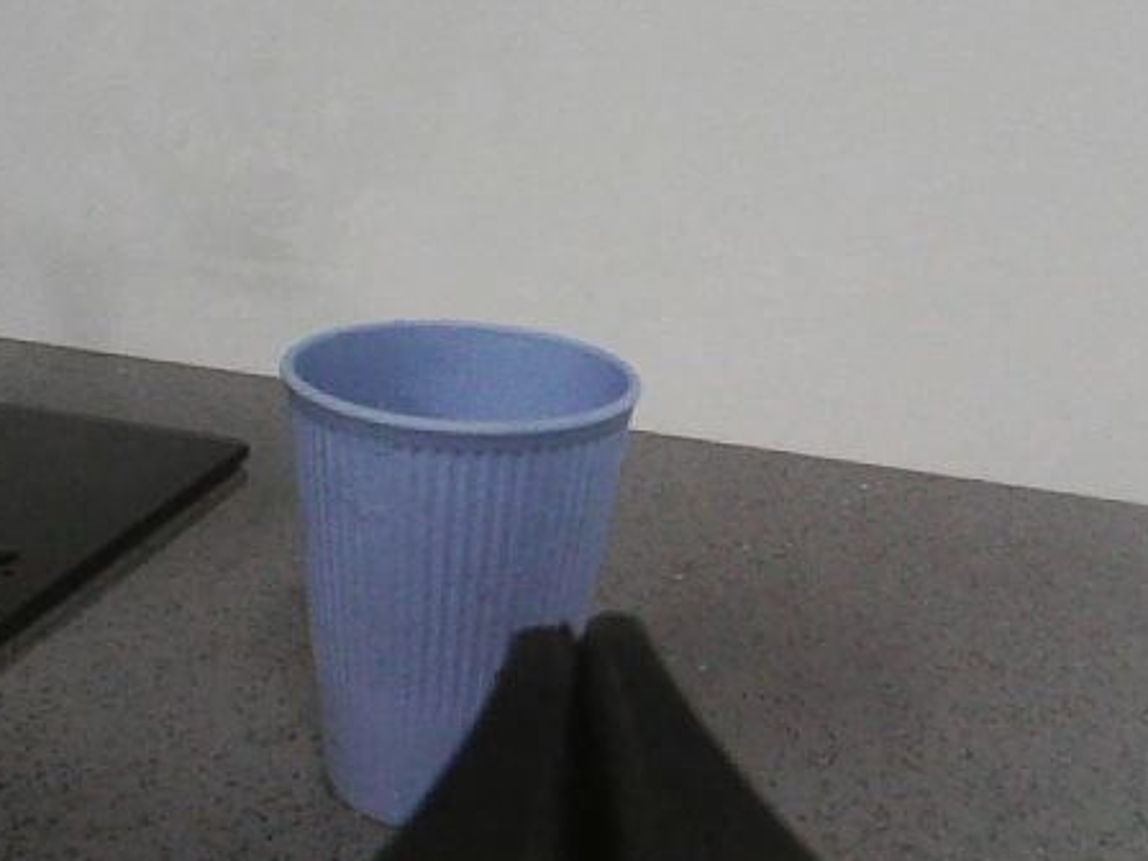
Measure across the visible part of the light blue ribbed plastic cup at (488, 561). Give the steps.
True span ≈ 6.7 cm
Opposite edges: (305, 581), (603, 549)
Span in pixels = sqrt((603 - 305)^2 + (581 - 549)^2) = 300 px
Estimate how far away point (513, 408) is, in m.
0.32
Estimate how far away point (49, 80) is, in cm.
59.3
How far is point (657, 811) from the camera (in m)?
0.08
